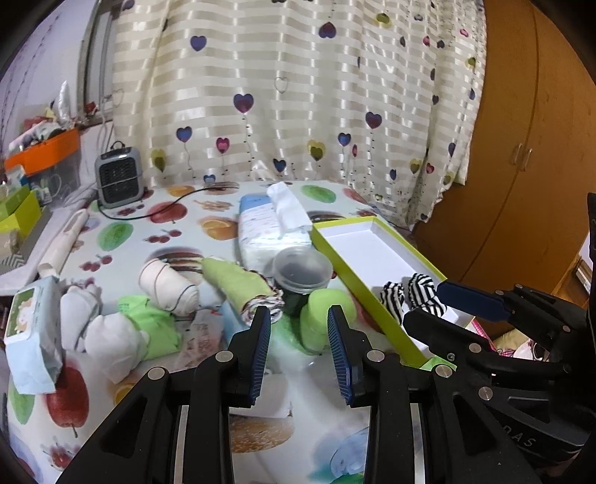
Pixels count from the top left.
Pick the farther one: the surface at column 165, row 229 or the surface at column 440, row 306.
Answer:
the surface at column 165, row 229
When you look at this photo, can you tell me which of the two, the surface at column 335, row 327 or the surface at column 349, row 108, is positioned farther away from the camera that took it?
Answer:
the surface at column 349, row 108
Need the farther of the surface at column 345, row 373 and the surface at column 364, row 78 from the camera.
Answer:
the surface at column 364, row 78
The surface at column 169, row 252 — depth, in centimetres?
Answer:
32.9 centimetres
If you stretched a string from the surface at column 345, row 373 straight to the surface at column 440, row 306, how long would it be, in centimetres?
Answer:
26.8 centimetres
